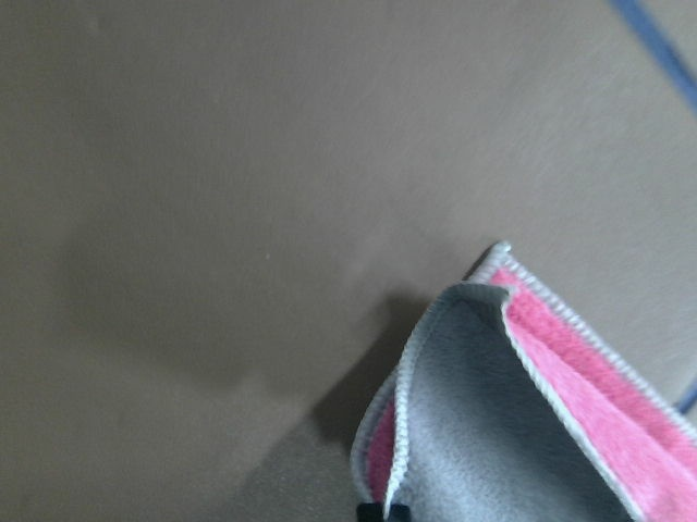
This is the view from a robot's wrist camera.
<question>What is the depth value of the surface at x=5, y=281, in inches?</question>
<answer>6.3</answer>
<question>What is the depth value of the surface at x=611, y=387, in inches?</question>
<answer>8.2</answer>
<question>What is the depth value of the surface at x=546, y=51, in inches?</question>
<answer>7.5</answer>
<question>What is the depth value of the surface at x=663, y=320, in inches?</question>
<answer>8.5</answer>
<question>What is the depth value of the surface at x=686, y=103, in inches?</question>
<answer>8.1</answer>
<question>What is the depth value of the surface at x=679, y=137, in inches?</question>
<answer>8.2</answer>
